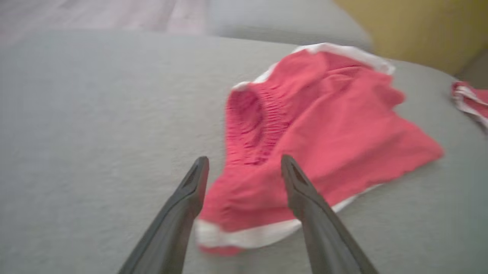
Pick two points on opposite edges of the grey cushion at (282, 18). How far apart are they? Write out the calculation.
Real span ≈ 56.1 cm
Edge pixels: (208, 12), (360, 26)
Span in the image = √((360 − 208)² + (26 − 12)²) = 153 px
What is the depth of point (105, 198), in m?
0.15
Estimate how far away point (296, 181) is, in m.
0.09
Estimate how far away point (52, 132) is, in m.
0.18
